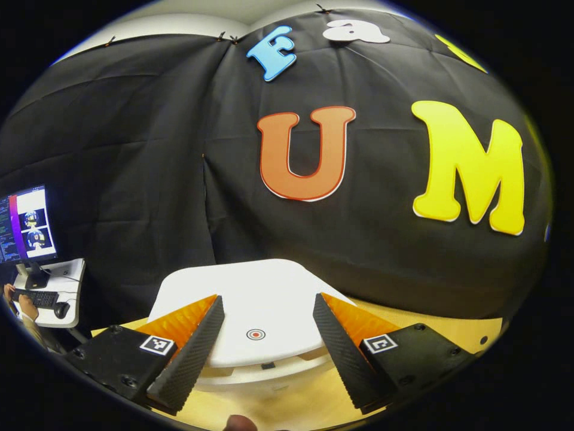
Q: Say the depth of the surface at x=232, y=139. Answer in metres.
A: about 0.596 metres
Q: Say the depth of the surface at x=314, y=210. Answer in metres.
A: about 0.492 metres
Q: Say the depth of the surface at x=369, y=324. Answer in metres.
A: about 0.090 metres
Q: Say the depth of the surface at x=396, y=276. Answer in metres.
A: about 0.402 metres
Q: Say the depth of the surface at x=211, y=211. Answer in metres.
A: about 0.720 metres
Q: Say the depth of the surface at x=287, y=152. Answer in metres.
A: about 0.499 metres
